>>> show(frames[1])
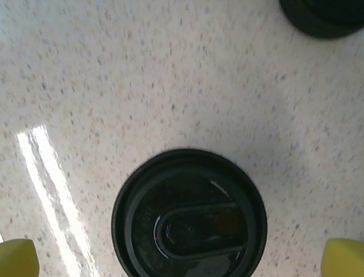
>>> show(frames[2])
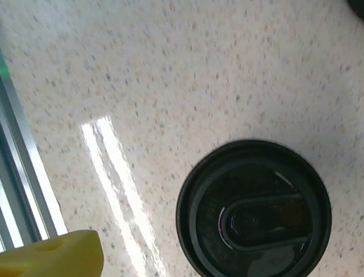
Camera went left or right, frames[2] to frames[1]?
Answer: right
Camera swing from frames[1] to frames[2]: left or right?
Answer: left
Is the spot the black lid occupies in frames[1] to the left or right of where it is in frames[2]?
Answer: left
